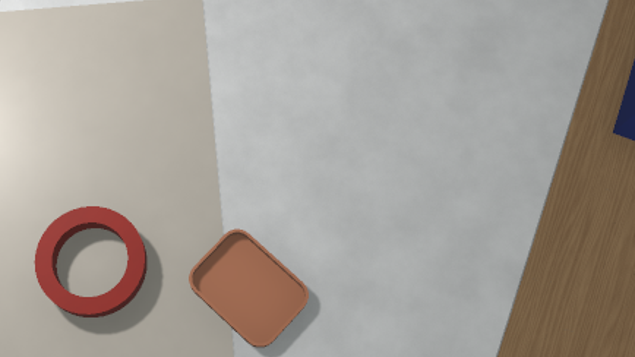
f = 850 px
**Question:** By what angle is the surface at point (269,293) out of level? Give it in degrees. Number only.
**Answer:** 0

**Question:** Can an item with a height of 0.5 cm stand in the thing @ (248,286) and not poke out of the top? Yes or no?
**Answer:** yes

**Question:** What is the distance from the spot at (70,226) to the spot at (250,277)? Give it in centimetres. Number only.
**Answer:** 18.9

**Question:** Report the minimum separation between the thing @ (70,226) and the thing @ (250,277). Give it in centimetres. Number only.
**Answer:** 4.5

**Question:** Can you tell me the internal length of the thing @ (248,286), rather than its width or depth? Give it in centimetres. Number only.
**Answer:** 10.2

